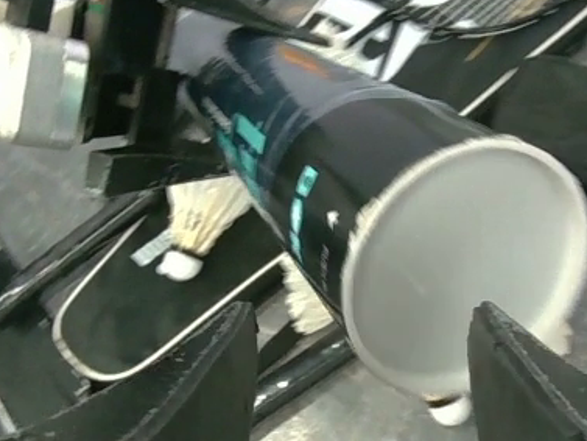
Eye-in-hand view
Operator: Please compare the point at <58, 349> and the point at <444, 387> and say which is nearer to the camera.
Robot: the point at <444, 387>
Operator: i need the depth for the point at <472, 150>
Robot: about 149 millimetres
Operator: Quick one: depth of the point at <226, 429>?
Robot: about 118 millimetres
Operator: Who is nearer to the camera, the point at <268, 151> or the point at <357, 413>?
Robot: the point at <268, 151>
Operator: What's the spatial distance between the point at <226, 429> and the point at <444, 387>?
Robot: about 71 millimetres
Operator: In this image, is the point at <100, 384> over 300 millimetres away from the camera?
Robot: yes
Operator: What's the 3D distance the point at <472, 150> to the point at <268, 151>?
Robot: about 72 millimetres
